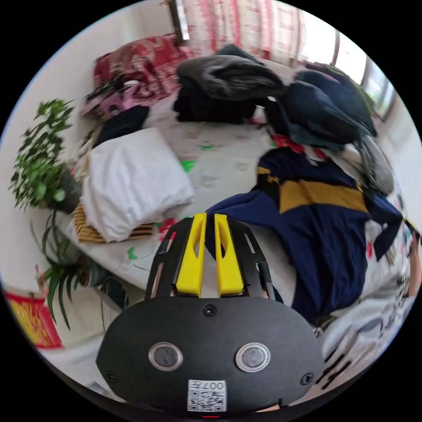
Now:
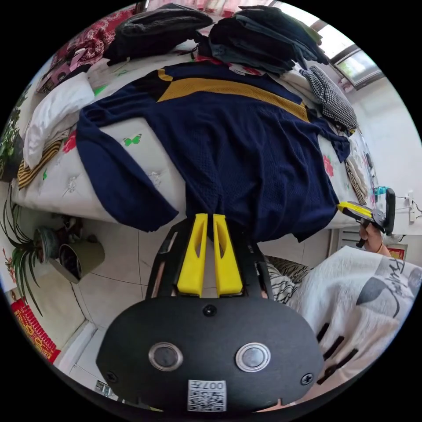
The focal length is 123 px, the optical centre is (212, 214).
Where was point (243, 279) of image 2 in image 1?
on the gripper
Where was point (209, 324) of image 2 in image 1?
on the gripper
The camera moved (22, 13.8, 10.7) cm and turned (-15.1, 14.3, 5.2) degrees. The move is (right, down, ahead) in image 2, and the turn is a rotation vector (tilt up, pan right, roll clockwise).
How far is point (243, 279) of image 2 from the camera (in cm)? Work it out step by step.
In image 1: it moves with the camera, so can't triangulate
Depth by eye ≈ 6.5 cm
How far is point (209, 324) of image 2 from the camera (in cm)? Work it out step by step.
In image 1: it moves with the camera, so can't triangulate
Depth by eye ≈ 4.0 cm
